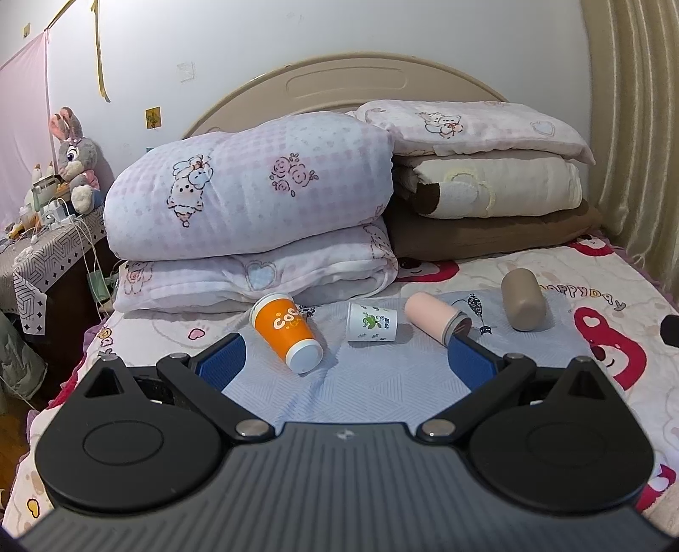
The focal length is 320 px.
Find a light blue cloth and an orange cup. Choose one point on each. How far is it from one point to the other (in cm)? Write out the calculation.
Light blue cloth: at (404, 380), depth ≈ 44.7 cm
Orange cup: at (276, 319), depth ≈ 50.2 cm
Difference in the image plane ≈ 21.7 cm
Depth difference = 50.2 - 44.7 = 5.5 cm
Straight-line distance = √(difference in the image plane² + depth difference²) = √(21.7² + 5.5²) = 22.4 cm
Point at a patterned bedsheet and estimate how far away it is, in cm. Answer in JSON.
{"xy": [602, 282], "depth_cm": 58.8}
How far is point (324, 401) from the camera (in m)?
0.425
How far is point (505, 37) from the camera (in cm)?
86.2
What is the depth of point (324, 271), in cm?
61.7
